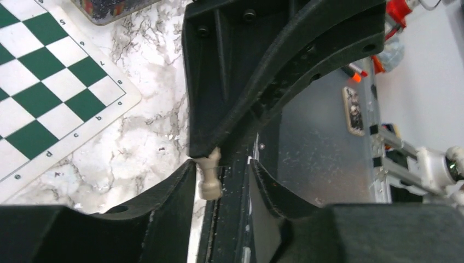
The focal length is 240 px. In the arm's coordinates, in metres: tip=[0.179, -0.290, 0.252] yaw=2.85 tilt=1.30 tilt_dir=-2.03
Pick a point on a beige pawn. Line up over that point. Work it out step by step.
Beige pawn: at (210, 184)
Where the gripper would land: (222, 164)
Error right in the image: about -0.007 m
Error up in the image: about -0.014 m
Image right, in the arm's axes = (cos(yaw), sin(yaw)) = (cos(2.85), sin(2.85)) = (-0.958, 0.287)
Image up, in the arm's axes = (-sin(yaw), cos(yaw)) = (-0.287, -0.958)
Move = error right * image right + error up * image up = -0.007 * (-0.958, 0.287) + (-0.014) * (-0.287, -0.958) = (0.011, 0.011) m
Goal = tip + move = (0.179, -0.290) + (0.011, 0.011) = (0.190, -0.279) m
Length of the move = sqrt(0.011^2 + 0.011^2) = 0.016 m
Lined up already (within 0.02 m)? 0.016 < 0.02, so yes
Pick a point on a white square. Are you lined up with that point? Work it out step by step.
White square: at (60, 120)
Where the gripper would land: (222, 164)
Error right in the image: about -0.117 m
Error up in the image: about 0.094 m
Image right, in the arm's axes = (cos(yaw), sin(yaw)) = (cos(2.85), sin(2.85)) = (-0.958, 0.287)
Image up, in the arm's axes = (-sin(yaw), cos(yaw)) = (-0.287, -0.958)
Move = error right * image right + error up * image up = -0.117 * (-0.958, 0.287) + 0.094 * (-0.287, -0.958) = (0.085, -0.124) m
Goal = tip + move = (0.179, -0.290) + (0.085, -0.124) = (0.264, -0.414) m
Length of the move = sqrt(0.085^2 + (-0.124)^2) = 0.150 m
Lined up (within 0.02 m)? 0.150 >= 0.02, so no
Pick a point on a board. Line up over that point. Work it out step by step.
Board: at (68, 92)
Where the gripper would land: (222, 164)
Error right in the image: about -0.117 m
Error up in the image: about 0.135 m
Image right, in the arm's axes = (cos(yaw), sin(yaw)) = (cos(2.85), sin(2.85)) = (-0.958, 0.287)
Image up, in the arm's axes = (-sin(yaw), cos(yaw)) = (-0.287, -0.958)
Move = error right * image right + error up * image up = -0.117 * (-0.958, 0.287) + 0.135 * (-0.287, -0.958) = (0.073, -0.163) m
Goal = tip + move = (0.179, -0.290) + (0.073, -0.163) = (0.252, -0.453) m
Length of the move = sqrt(0.073^2 + (-0.163)^2) = 0.179 m
Lined up already (within 0.02 m)? 0.179 >= 0.02, so no
